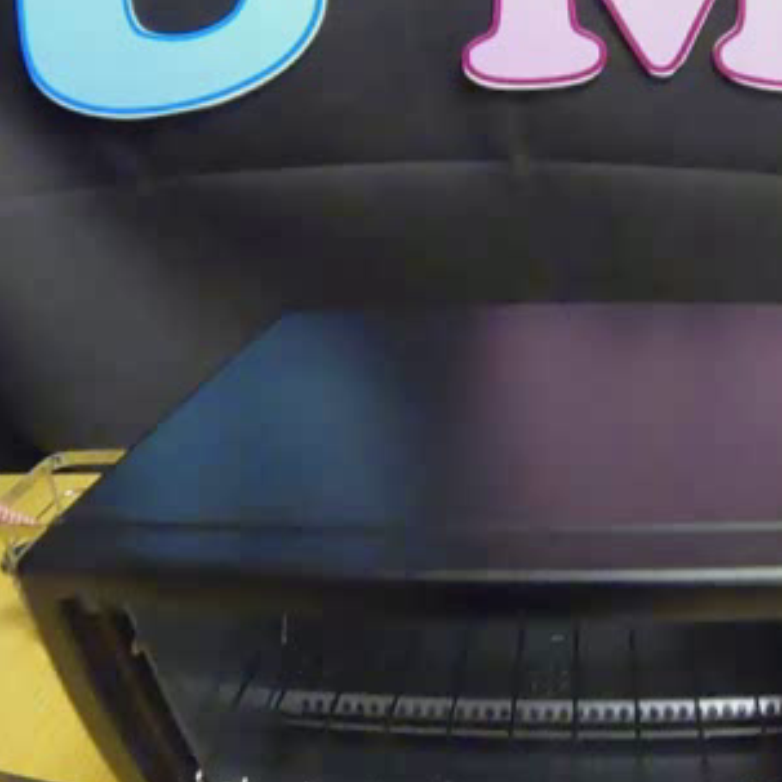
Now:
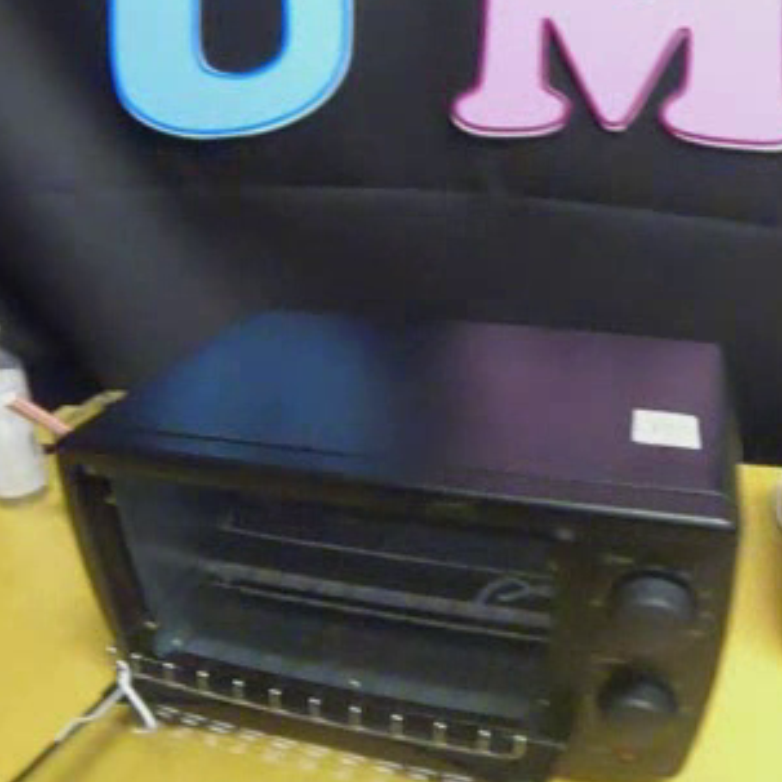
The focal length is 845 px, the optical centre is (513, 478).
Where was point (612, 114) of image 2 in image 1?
[659, 57]
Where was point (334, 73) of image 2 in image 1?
[307, 24]
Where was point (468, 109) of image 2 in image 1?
[482, 58]
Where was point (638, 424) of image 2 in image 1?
out of view
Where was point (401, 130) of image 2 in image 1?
[392, 92]
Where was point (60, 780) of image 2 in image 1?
out of view
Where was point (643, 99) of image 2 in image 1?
[694, 38]
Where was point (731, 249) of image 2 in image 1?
out of view
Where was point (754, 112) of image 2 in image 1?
out of view
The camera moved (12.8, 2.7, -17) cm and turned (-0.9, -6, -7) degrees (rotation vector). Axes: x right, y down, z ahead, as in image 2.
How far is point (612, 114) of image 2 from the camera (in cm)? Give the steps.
Same point in image 1: (659, 57)
Lens distortion: too large to triangulate
Estimated depth ≈ 74.9 cm
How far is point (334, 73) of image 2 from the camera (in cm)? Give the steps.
Same point in image 1: (307, 24)
Lens distortion: too large to triangulate
Estimated depth ≈ 75.2 cm
